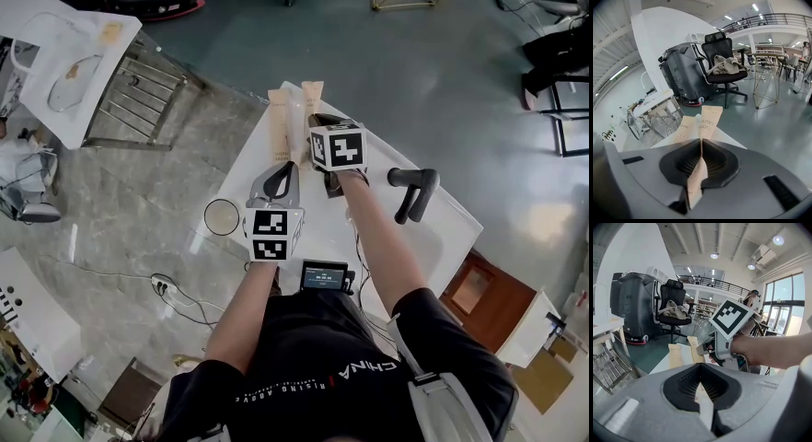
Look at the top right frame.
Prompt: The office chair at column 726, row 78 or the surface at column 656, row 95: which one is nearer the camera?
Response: office chair at column 726, row 78

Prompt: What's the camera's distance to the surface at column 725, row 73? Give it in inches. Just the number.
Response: 31.3

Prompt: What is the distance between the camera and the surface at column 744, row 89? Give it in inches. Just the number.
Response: 46.9

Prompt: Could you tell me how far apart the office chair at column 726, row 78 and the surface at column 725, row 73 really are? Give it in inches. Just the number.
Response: 6.0

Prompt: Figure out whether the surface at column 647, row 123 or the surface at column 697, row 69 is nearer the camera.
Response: surface at column 647, row 123

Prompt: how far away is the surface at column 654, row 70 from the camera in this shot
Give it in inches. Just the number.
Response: 36.5

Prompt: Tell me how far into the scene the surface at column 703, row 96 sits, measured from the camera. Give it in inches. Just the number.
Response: 45.9

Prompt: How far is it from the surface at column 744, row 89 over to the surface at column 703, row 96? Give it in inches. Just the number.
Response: 35.1

